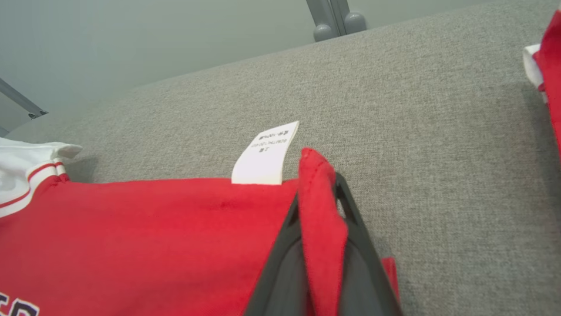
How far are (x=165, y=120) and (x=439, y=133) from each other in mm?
240

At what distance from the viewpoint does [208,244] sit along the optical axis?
0.151 meters

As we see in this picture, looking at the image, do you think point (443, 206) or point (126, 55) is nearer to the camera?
point (443, 206)

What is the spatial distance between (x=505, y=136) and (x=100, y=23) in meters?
0.753

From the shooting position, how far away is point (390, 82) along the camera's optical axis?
7.73 inches

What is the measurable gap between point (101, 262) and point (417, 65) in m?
0.236

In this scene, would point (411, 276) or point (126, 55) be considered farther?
point (126, 55)

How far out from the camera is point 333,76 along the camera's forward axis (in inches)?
8.96

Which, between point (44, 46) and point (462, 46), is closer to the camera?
point (462, 46)

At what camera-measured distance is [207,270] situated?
14.1 centimetres

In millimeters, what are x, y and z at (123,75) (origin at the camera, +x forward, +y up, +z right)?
(744, 201, -381)

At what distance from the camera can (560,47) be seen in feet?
0.338

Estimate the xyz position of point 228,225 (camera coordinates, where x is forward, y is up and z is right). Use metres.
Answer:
(0.154, -0.035, -0.026)

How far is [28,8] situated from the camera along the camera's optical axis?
0.639 metres

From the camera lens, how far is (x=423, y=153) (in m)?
0.150

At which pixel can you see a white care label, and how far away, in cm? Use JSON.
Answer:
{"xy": [265, 153], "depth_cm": 18.5}

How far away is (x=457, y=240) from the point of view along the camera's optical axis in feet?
0.388

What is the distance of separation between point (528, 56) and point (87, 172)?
1.127 ft
